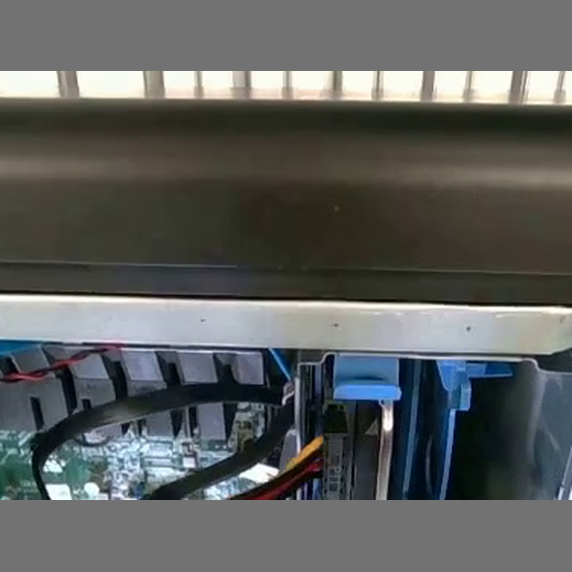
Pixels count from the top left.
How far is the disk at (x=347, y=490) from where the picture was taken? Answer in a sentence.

In this image, the depth of the disk at (x=347, y=490) is roughly 16.3cm.

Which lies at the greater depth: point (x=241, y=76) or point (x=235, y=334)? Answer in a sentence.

Depth comparison of point (x=241, y=76) and point (x=235, y=334): the farther is point (x=241, y=76).

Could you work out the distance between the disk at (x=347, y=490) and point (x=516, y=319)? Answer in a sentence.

The disk at (x=347, y=490) and point (x=516, y=319) are 7.1cm apart.

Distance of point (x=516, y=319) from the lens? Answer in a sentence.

In camera coordinates, point (x=516, y=319) has a depth of 12.3cm.

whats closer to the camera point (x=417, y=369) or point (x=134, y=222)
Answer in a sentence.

Of point (x=417, y=369) and point (x=134, y=222), the camera is closer to point (x=134, y=222).

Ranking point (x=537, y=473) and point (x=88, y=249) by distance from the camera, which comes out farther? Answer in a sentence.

In terms of distance to the camera, between point (x=537, y=473) and point (x=88, y=249) the larger belongs to point (x=537, y=473).

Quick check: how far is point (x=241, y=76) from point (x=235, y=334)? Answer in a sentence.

The distance separating point (x=241, y=76) and point (x=235, y=334) is roughly 18.1cm.

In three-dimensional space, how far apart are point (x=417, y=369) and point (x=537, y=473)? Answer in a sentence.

A straight line from point (x=417, y=369) to point (x=537, y=473) would be 4.7cm long.

